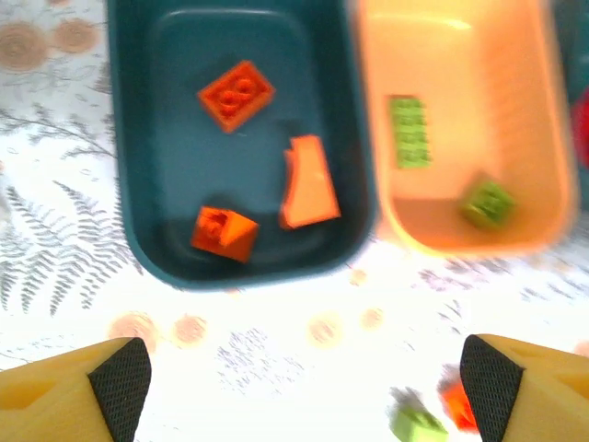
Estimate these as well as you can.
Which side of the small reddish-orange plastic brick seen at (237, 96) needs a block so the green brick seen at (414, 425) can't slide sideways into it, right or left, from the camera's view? Right.
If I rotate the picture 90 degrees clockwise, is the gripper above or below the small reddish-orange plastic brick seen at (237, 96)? Below.
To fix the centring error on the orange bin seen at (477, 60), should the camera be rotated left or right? Right.
